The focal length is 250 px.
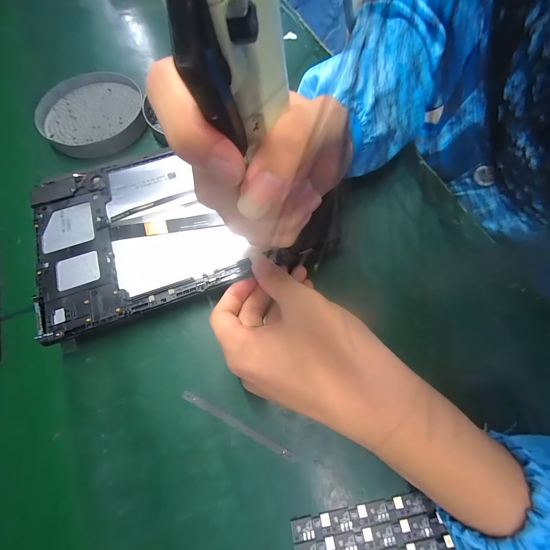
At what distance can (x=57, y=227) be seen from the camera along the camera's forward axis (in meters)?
0.219

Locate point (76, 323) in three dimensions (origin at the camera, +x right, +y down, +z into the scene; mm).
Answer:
(-149, 36, 188)

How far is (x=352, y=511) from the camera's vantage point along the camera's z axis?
16.7cm

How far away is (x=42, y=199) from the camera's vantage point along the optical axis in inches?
8.91

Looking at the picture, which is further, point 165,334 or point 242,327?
point 165,334

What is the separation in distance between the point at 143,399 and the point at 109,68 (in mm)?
436

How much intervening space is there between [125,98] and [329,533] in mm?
456

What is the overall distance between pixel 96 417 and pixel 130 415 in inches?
1.02

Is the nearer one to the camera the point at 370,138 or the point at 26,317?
the point at 370,138

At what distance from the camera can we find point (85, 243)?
0.699ft

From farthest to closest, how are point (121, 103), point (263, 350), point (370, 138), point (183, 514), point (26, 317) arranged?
point (121, 103) > point (26, 317) > point (370, 138) > point (183, 514) > point (263, 350)

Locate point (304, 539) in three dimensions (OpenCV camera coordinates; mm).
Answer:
(19, 170, 161)

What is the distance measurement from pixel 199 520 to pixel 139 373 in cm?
10.8

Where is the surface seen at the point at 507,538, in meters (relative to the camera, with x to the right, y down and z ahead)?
(0.096, 0.109, 0.103)

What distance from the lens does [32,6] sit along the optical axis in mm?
390

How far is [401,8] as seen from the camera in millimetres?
224

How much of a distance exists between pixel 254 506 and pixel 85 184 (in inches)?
11.61

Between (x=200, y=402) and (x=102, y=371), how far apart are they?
8.5 centimetres

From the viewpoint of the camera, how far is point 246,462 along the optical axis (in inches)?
7.04

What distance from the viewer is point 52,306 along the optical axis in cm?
19.3

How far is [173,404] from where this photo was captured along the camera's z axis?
0.192 meters

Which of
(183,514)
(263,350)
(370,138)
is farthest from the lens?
(370,138)
